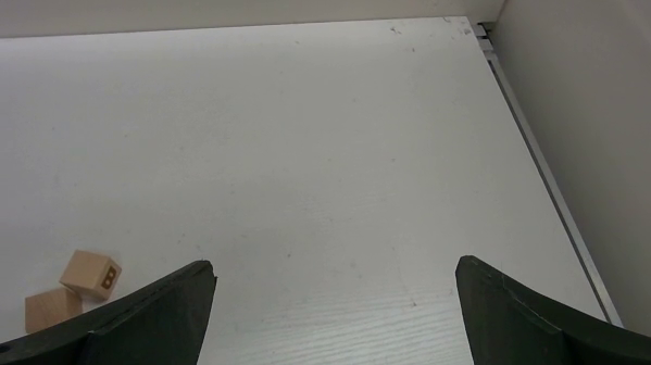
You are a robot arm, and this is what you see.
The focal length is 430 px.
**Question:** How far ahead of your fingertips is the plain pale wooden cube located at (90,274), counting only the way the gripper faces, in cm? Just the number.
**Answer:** 10.5

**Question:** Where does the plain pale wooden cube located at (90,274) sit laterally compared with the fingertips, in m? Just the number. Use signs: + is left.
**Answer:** 0.207

